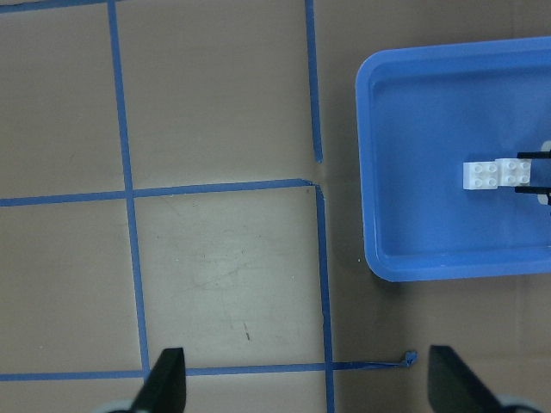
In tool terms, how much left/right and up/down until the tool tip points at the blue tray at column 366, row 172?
9.0 cm to the right, 6.6 cm up
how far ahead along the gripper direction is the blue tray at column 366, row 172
30.9 cm
